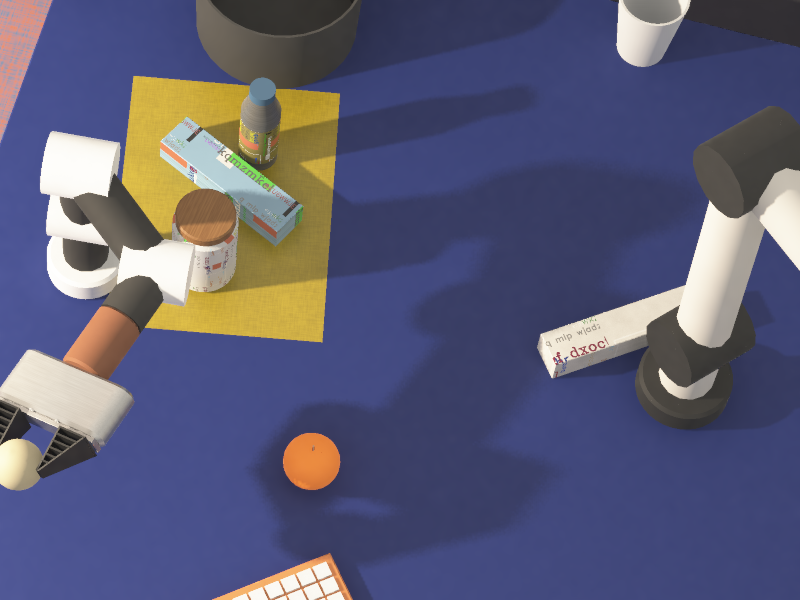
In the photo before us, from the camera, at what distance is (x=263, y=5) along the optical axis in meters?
3.581

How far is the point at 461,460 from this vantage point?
10.890 ft

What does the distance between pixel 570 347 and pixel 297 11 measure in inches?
21.95

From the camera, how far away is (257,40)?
11.286ft

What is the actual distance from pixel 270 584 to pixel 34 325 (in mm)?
416

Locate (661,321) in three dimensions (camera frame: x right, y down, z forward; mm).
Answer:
(285, 23, 3240)

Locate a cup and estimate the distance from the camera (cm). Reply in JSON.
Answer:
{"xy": [647, 28], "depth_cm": 349.6}

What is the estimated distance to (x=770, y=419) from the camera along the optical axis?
3375mm

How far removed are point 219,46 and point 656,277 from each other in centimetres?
58.1

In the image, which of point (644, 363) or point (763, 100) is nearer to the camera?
point (644, 363)

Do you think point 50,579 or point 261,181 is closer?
point 50,579

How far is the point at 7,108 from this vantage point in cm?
431.8

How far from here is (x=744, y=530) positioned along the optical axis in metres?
3.307

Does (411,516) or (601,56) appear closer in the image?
(411,516)

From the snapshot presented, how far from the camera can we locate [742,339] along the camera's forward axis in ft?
10.659

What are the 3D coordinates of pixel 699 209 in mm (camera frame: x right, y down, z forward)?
(353, -107, 3500)

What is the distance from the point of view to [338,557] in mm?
3251

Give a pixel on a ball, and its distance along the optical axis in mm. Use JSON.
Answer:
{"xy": [19, 464], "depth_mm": 3055}

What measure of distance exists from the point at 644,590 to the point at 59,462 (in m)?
0.668
